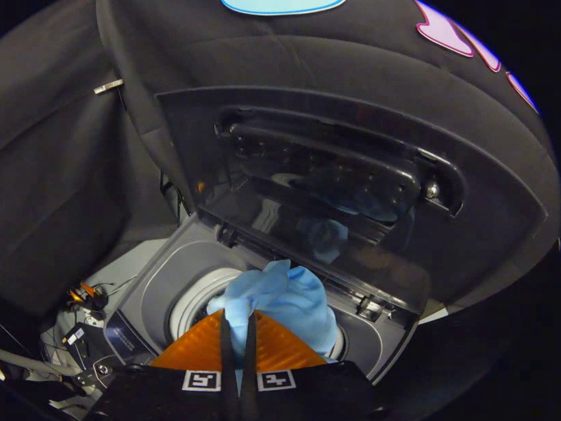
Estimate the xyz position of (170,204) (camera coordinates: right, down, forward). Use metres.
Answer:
(-0.559, -0.039, 1.056)

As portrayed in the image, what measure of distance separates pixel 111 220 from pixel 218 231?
0.85m

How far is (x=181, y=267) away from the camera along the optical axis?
29.8 cm

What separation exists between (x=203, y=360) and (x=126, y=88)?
880 millimetres

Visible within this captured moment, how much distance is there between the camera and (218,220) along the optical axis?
29.3cm

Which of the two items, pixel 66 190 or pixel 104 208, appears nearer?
pixel 66 190

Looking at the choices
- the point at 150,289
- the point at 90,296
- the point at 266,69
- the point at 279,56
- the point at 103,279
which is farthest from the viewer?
the point at 103,279

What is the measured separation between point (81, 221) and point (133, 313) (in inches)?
30.56

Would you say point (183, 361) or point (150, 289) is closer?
point (183, 361)

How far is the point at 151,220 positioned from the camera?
1013 mm

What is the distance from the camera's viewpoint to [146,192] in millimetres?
898

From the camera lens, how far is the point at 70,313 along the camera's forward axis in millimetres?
780

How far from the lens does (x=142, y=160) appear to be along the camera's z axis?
796 mm

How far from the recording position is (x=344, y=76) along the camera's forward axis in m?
0.35

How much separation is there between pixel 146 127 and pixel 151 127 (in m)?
0.02

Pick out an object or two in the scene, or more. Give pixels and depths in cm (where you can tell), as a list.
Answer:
- light blue garment [291,298]
- small orange clamp [88,289]: 81.6 cm
- dark box [81,338]
- grey top-loading washing machine [153,287]: 26.3 cm

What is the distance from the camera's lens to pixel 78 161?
54.5cm

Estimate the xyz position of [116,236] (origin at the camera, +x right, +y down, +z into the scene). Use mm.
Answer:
(-816, 147, 905)
